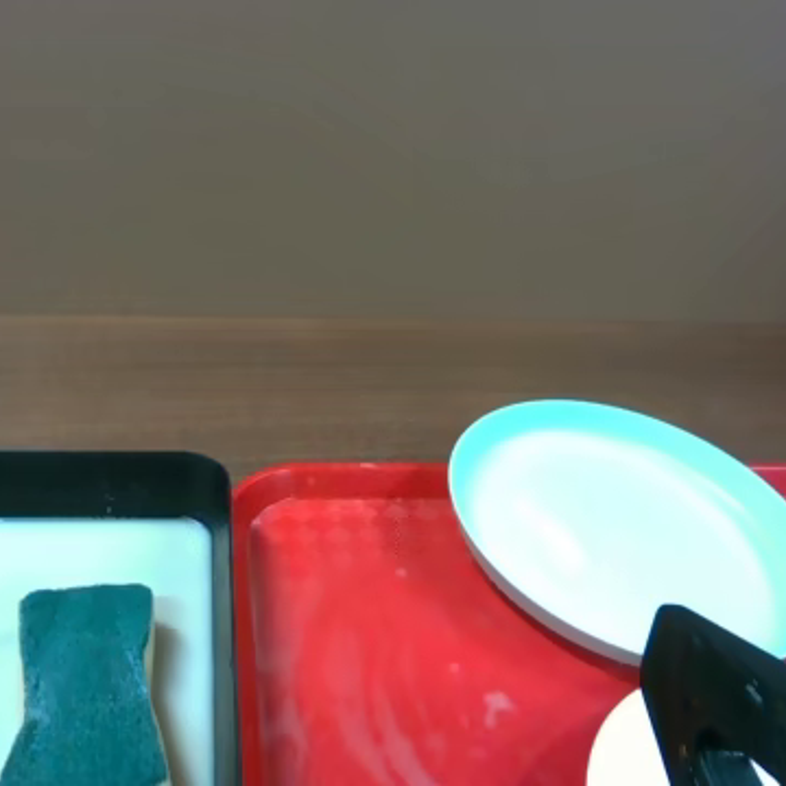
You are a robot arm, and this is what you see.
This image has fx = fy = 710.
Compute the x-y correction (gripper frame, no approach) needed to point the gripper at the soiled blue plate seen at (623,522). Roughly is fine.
18 cm right / 16 cm down

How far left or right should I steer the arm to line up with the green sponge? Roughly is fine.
7 cm left

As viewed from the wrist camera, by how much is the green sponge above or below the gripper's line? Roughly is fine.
13 cm down

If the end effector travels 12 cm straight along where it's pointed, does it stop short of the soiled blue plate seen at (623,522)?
Yes

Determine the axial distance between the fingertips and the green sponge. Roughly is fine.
9 cm

